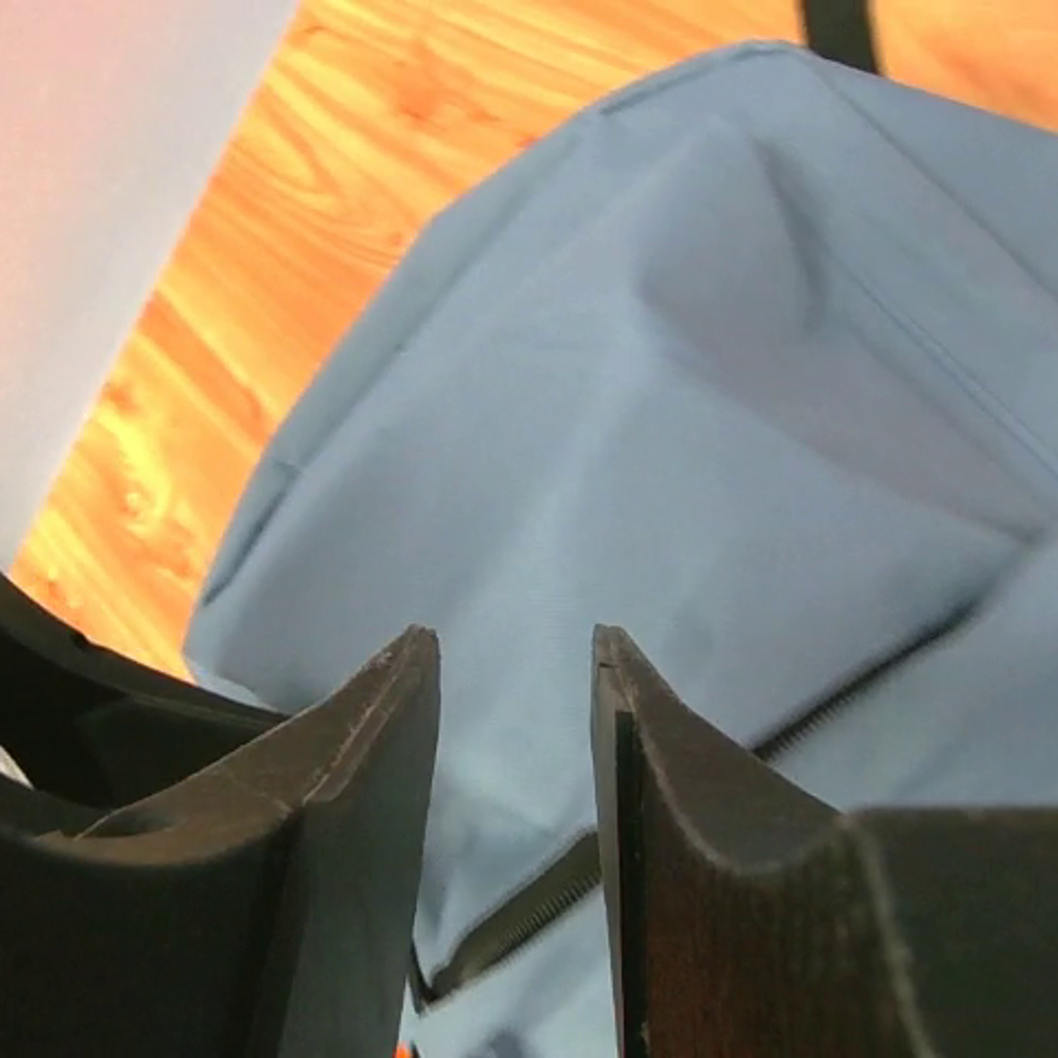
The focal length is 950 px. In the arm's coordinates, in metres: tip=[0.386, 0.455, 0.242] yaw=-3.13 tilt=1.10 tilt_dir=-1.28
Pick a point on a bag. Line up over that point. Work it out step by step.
Bag: pixel (803, 391)
Going straight down, the gripper lands at: (701, 657)
Gap right in the picture ≈ 0.023 m
Gap up in the picture ≈ 0.065 m
Picture right, in the arm's axes = (cos(yaw), sin(yaw)) = (cos(-3.13), sin(-3.13)) = (-1.000, -0.012)
Picture up, in the arm's axes = (-sin(yaw), cos(yaw)) = (0.012, -1.000)
Move = gap right × picture right + gap up × picture up = 0.023 × (-1.000, -0.012) + 0.065 × (0.012, -1.000) = (-0.022, -0.065) m
Goal = tip + move = (0.386, 0.455) + (-0.022, -0.065) = (0.364, 0.390) m
Distance to move = √((-0.022)² + (-0.065)²) = 0.069 m
Already lined up (within 0.02 m)? 0.069 ≥ 0.02, so no
